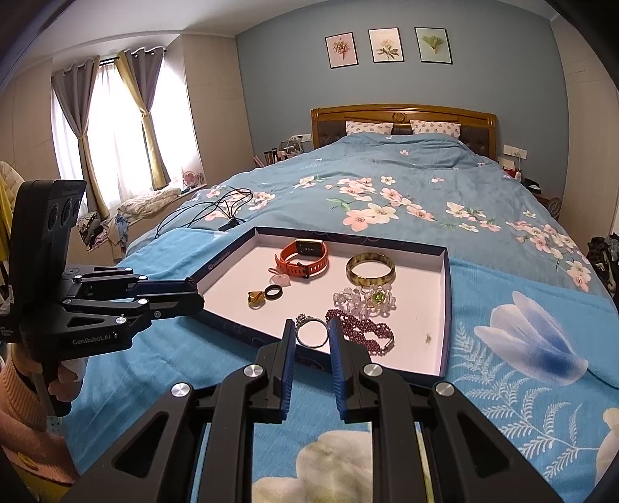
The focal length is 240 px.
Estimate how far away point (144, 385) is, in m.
0.179
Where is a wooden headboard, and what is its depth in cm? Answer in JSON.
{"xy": [478, 131], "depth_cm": 137.0}
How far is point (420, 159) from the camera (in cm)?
129.8
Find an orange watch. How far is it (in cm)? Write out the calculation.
Location: (300, 247)
Edges: (281, 271), (325, 245)
Apparent size = sqrt((325 - 281)**2 + (271 - 245)**2) = 51 px
True size ~ 7.0 cm
Depth = focal length * true size / apparent size = 240 * 7.0 / 51 = 32.9 cm
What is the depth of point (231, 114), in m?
2.288
